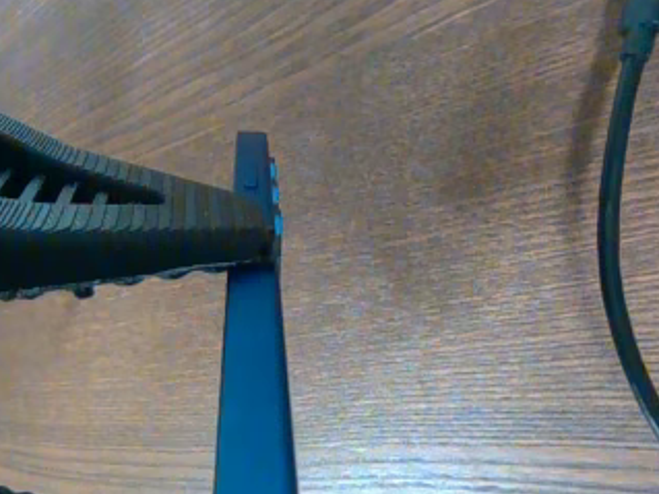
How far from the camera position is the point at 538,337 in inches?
7.64

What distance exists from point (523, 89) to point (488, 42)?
0.018 meters

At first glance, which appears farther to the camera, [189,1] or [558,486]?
[189,1]

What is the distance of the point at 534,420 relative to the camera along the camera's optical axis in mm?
196

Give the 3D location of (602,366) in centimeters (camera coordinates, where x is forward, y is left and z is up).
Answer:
(18.3, -7.2, -3.2)

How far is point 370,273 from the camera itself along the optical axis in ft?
0.758

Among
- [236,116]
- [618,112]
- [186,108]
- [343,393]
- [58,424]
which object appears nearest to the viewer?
[618,112]

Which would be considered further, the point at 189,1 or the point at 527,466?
the point at 189,1

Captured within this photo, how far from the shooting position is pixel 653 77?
173 mm

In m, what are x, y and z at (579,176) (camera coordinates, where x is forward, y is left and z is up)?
(0.185, -0.065, 0.018)

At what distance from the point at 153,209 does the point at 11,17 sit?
0.370 meters

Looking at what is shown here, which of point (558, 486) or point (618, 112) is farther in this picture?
point (558, 486)

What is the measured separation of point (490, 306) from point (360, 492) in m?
0.086

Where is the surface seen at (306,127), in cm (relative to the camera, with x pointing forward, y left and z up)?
(24.7, 0.9, 4.3)

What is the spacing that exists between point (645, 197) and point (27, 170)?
0.145 metres

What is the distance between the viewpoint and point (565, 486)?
190 millimetres

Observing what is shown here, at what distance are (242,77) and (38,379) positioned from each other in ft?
0.824

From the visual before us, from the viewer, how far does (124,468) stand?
0.341 metres

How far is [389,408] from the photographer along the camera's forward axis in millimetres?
228

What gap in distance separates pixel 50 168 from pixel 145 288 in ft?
0.743

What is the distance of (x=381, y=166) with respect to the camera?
22.6cm

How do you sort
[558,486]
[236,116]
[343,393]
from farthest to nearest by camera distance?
[236,116] → [343,393] → [558,486]

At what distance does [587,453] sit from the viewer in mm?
186
